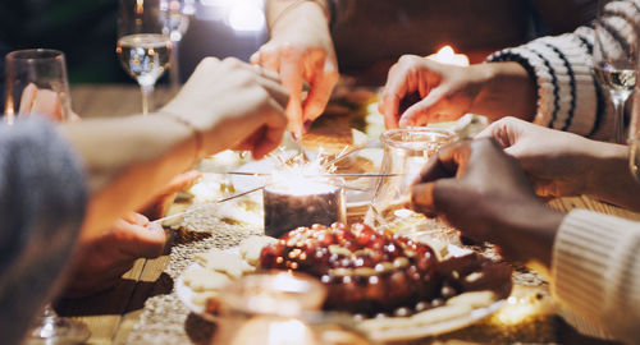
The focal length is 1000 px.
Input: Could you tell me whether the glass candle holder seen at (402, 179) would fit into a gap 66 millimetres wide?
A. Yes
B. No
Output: B. No
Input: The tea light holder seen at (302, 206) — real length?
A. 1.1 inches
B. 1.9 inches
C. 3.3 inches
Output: C. 3.3 inches
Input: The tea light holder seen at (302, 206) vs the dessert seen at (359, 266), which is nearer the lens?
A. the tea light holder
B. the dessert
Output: B. the dessert
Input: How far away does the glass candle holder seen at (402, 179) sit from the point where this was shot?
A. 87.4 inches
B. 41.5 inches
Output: B. 41.5 inches
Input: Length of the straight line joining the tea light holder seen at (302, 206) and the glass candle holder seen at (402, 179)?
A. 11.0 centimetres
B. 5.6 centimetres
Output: A. 11.0 centimetres
